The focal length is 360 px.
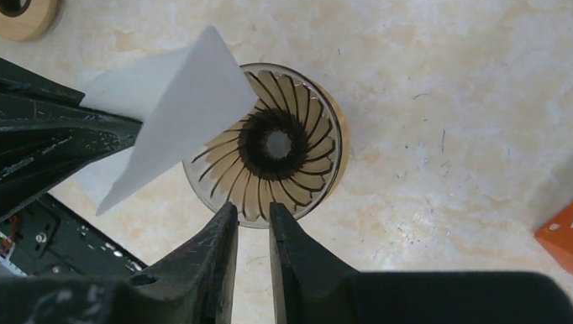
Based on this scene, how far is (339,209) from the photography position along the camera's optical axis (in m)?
0.434

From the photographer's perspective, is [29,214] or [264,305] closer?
[264,305]

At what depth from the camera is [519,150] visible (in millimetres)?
400

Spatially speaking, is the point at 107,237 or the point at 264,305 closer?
the point at 264,305

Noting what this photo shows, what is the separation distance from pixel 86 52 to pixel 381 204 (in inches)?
16.97

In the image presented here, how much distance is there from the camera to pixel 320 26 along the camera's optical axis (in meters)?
0.424

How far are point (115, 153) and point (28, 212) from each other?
1.469 feet

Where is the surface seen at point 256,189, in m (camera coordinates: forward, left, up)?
(0.291, 0.024, -0.022)

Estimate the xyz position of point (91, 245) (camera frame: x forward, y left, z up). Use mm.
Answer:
(489, 271, -117)

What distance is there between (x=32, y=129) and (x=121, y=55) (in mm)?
398

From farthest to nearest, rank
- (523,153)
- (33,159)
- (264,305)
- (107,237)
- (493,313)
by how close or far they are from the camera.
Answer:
(107,237) > (264,305) > (523,153) > (33,159) > (493,313)

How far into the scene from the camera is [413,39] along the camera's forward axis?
40.9cm

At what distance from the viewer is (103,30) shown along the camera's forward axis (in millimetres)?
468

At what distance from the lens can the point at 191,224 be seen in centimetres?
46.6

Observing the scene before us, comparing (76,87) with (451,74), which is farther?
(76,87)

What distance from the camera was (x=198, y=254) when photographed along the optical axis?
0.292ft

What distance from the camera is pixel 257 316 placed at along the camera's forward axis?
45.9 cm

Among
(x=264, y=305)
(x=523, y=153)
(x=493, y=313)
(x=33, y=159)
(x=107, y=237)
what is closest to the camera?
(x=493, y=313)

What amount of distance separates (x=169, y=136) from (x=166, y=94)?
2.2 centimetres

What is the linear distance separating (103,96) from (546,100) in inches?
16.87

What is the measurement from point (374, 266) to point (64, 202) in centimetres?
42.7

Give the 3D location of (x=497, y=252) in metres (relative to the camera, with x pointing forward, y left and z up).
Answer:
(0.410, -0.230, -0.099)

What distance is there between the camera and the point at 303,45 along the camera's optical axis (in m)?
0.428
